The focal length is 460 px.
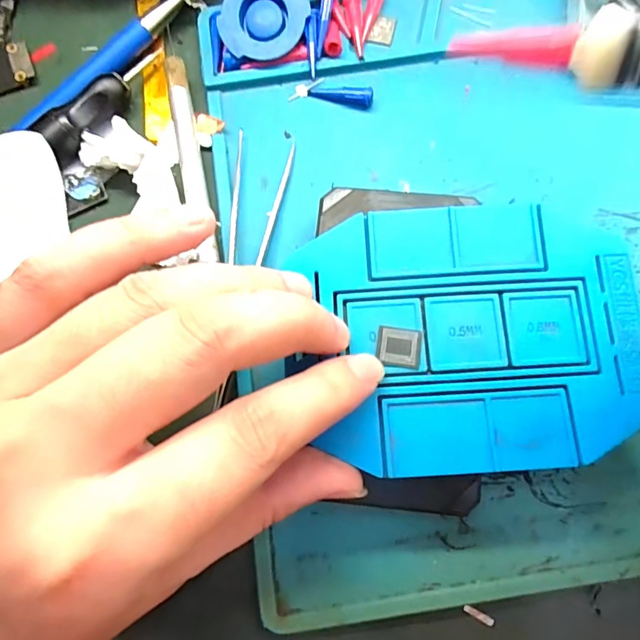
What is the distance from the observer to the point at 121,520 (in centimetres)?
9.1

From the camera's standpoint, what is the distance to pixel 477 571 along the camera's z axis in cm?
15.1

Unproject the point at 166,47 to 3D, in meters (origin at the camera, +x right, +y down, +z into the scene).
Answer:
(-0.067, -0.119, 0.206)

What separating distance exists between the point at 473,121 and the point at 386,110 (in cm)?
3.6

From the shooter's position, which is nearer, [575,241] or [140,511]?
[140,511]

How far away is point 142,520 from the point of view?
9.3cm

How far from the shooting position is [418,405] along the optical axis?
145mm

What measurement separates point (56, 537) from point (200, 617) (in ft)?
0.308

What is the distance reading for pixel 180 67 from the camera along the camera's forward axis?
19.4cm

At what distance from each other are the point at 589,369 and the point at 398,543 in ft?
0.279

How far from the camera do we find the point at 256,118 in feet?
0.645

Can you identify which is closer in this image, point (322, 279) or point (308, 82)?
point (322, 279)

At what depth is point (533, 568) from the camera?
0.495ft

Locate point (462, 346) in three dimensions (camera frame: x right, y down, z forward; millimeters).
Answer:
(46, 9, 148)

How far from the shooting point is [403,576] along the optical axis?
15.2cm

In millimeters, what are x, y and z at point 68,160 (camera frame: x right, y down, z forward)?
(-101, -64, 190)

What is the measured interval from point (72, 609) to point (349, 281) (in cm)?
11.1

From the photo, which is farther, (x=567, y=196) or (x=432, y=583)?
(x=567, y=196)

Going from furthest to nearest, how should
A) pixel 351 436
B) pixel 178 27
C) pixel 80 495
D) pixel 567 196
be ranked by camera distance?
pixel 178 27, pixel 567 196, pixel 351 436, pixel 80 495

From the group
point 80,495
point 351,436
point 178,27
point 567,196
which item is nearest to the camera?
point 80,495

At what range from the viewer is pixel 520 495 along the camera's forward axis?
15.7cm

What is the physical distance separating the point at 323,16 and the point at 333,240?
10.4 centimetres

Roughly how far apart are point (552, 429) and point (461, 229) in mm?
70
